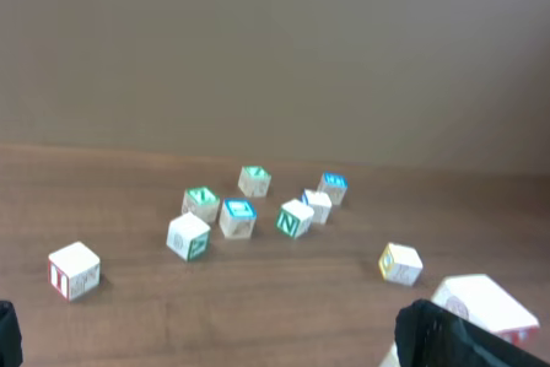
(1) For an arm entering from the right edge of the camera's view, which of the blue-faced cube @ (237, 212) or the pale cube @ (74, 262) is first in line?
A) the blue-faced cube
B) the pale cube
Solution: A
(2) Suppose someone at the camera is told the pale cube @ (74, 262) is leftward of the blue-faced cube @ (237, 212). Were they told the truth?
A) yes
B) no
Solution: A
